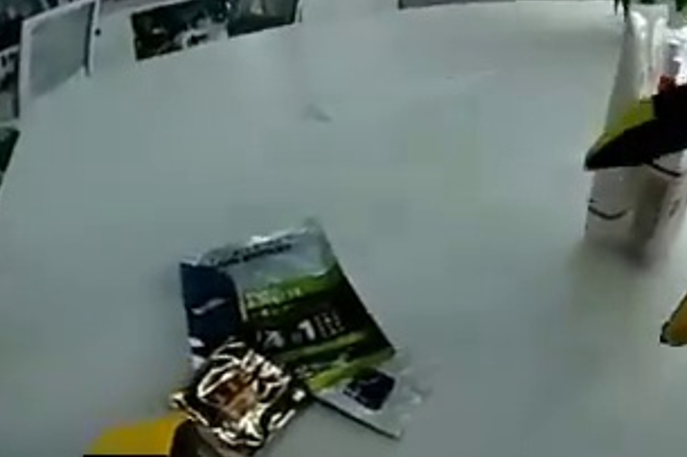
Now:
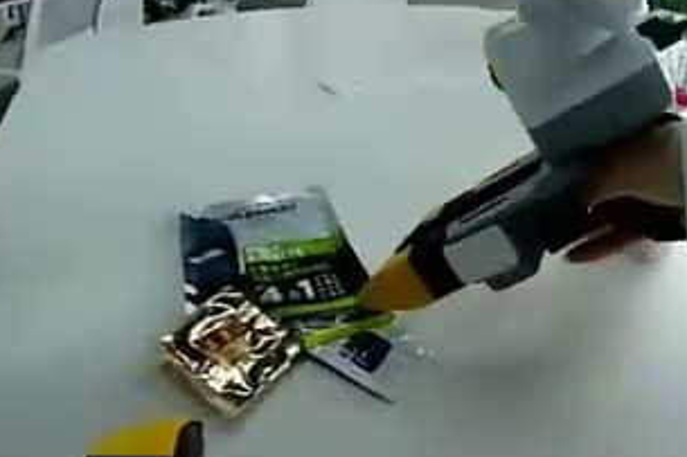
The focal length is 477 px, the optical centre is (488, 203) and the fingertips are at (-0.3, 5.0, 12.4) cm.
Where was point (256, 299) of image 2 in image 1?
[259, 346]
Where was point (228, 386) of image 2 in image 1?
[240, 437]
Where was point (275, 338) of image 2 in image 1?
[281, 385]
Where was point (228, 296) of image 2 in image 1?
[232, 346]
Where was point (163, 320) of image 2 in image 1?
[172, 377]
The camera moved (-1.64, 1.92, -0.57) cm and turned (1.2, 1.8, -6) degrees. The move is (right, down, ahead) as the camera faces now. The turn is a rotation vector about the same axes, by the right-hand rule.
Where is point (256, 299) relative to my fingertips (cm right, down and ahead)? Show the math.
Match in image 1: (259, 346)
Lens distortion: too large to triangulate
Depth by eye ≈ 25.1 cm
Right of the camera ≈ -13.6 cm
Down from the camera ≈ 5.6 cm
From the fingertips = (right, down, depth) - fingertips = (-13.6, 5.6, 25.1) - (-0.3, 5.0, 12.4) = (-13.3, 0.6, 12.7) cm
If I closed now, would that point be between the fingertips? no
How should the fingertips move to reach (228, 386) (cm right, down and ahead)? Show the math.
Match in image 1: (240, 437)
Lens distortion: too large to triangulate
Depth by eye ≈ 19.3 cm
Right of the camera ≈ -12.5 cm
Down from the camera ≈ 8.8 cm
From the fingertips = (right, down, depth) - fingertips = (-12.5, 8.8, 19.3) - (-0.3, 5.0, 12.4) = (-12.2, 3.8, 6.9) cm
If I closed now, would that point be between the fingertips? no
